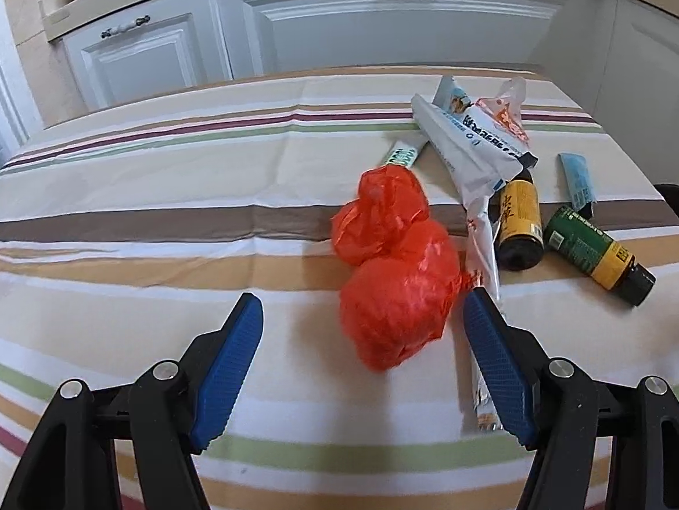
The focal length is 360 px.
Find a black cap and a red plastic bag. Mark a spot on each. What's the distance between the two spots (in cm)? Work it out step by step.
Black cap: pixel (636, 283), depth ≈ 14.0 cm
Red plastic bag: pixel (403, 288), depth ≈ 12.5 cm
Gap in the image plane ≈ 12.5 cm
Depth gap = 14.0 − 12.5 = 1.5 cm
Total distance = √(gap in the image plane² + depth gap²) = √(12.5² + 1.5²) = 12.6 cm
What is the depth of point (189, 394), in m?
0.068
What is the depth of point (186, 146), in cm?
28.7
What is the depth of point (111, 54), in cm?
56.4
